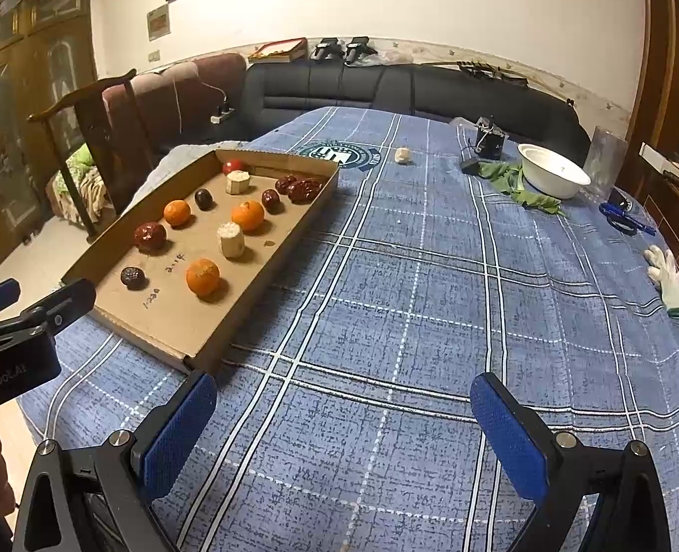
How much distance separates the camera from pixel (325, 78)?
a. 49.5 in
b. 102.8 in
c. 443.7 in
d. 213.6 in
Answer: a
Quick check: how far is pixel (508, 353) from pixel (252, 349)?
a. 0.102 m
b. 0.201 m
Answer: b
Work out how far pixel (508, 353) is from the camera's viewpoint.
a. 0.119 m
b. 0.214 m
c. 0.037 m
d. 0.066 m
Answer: b
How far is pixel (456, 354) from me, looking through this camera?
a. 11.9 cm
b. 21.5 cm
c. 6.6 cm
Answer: b
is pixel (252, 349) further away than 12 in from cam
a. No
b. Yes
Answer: a
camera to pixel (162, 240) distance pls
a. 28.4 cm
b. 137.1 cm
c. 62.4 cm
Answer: a
